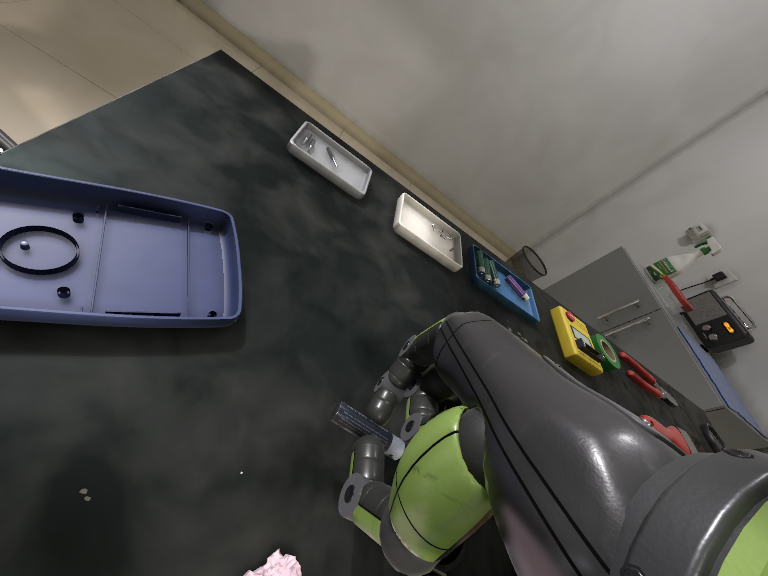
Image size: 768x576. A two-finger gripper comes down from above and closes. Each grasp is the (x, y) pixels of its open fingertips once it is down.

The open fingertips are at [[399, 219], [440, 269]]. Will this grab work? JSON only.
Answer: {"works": false, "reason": "finger_hits_object"}

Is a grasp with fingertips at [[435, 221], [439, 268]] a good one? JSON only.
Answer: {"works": true}

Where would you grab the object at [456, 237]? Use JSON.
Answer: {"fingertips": [[422, 229], [462, 274]]}

